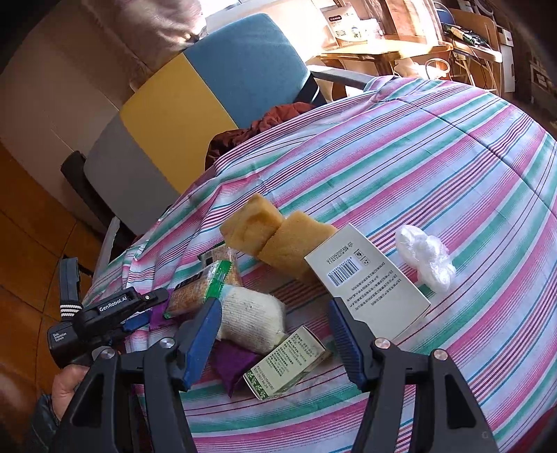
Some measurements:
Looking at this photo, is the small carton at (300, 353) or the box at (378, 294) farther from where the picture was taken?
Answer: The small carton is further.
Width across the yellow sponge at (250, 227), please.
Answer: Something like 60mm.
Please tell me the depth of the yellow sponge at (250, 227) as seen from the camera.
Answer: Looks like 211mm.
